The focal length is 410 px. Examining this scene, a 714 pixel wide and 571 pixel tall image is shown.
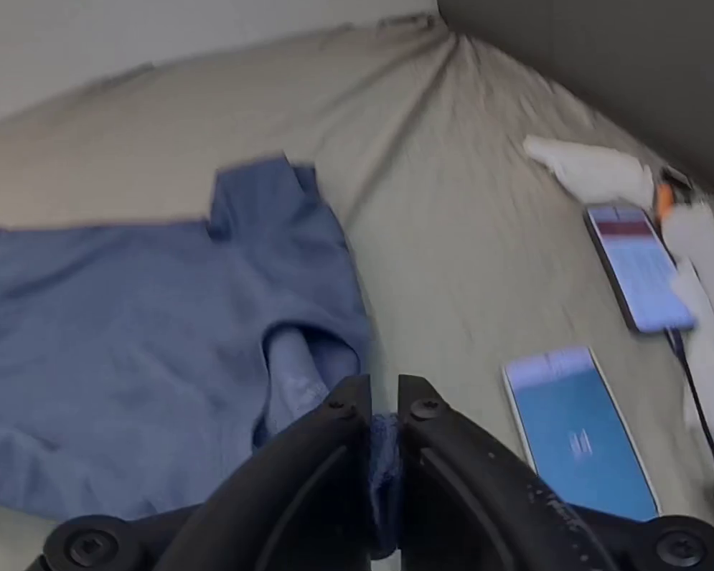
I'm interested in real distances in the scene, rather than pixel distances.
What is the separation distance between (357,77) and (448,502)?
0.840 meters

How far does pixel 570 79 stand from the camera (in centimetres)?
58.9

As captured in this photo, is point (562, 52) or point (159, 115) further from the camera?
point (159, 115)

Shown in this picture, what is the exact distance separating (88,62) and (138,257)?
124.1cm

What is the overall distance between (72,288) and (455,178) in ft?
1.585

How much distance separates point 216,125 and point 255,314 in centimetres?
49.2

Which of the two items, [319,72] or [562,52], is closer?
[562,52]

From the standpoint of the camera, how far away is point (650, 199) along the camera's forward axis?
0.392m

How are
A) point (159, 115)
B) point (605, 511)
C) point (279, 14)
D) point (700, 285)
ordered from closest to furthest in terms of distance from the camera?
point (605, 511), point (700, 285), point (159, 115), point (279, 14)

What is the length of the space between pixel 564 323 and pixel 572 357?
0.119 feet

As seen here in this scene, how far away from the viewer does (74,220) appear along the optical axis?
52.6 cm

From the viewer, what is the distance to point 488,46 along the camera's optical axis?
847 millimetres

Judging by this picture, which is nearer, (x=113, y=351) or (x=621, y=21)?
(x=113, y=351)

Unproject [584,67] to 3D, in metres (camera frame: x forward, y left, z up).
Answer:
(0.534, -0.378, 0.348)

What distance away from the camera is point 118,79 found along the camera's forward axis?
43.73 inches

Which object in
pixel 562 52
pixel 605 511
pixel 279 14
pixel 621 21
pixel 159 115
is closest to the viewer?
pixel 605 511

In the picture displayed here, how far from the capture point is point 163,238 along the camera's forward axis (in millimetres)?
451

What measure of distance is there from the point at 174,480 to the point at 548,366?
0.927 feet

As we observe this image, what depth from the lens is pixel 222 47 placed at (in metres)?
1.181

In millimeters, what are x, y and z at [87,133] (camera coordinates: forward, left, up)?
(792, 654, 326)

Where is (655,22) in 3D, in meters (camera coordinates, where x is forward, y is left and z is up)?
(0.347, -0.385, 0.320)

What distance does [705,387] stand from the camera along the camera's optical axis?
238mm

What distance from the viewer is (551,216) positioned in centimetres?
40.1
